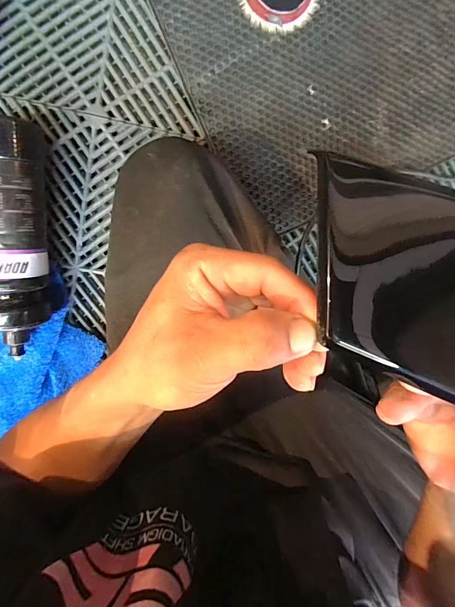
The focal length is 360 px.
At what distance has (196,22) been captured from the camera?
0.409 meters

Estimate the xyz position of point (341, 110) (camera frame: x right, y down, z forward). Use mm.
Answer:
(151, -258, 458)

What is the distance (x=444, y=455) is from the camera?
0.226 m

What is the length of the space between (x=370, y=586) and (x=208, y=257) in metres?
0.451

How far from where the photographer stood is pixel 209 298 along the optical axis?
174 millimetres

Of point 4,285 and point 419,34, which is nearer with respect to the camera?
point 4,285

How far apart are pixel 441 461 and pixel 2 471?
0.295 metres

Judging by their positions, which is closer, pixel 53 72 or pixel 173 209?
pixel 173 209

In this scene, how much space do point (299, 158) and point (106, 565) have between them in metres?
0.461

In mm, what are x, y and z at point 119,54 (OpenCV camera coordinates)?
(-136, -315, 418)

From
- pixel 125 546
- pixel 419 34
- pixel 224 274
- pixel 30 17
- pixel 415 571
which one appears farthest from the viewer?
pixel 419 34

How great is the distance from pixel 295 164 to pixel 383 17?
22.0 cm

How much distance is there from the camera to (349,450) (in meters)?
0.413

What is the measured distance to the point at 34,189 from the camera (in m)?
0.398

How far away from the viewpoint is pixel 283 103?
1.462 feet

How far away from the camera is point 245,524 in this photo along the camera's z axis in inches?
13.99

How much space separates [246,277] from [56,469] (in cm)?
21.0

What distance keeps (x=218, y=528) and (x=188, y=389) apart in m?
0.244

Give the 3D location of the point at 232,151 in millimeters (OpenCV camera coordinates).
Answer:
(5, -203, 452)

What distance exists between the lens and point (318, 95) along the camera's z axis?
1.470 feet

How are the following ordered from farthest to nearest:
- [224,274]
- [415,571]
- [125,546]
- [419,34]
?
[419,34]
[415,571]
[125,546]
[224,274]

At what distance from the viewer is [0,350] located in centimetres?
47.0

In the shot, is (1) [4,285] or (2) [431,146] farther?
(2) [431,146]
